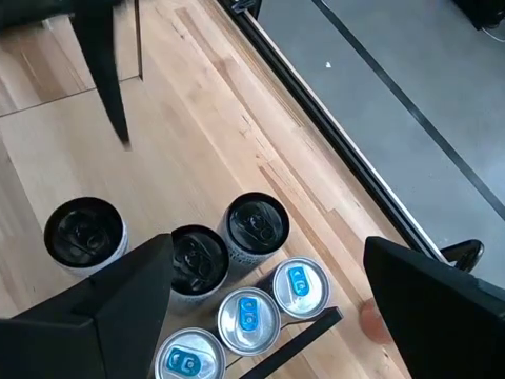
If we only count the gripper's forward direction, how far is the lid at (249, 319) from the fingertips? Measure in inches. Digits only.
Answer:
4.8
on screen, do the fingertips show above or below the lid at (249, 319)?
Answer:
above
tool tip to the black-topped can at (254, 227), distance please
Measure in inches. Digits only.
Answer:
6.9
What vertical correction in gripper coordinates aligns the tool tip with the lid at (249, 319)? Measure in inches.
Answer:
down 5.4
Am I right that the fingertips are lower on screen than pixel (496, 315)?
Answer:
no
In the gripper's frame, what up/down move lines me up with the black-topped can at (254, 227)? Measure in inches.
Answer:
down 2.9
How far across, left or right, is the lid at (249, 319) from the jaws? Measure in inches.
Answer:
left 0.3
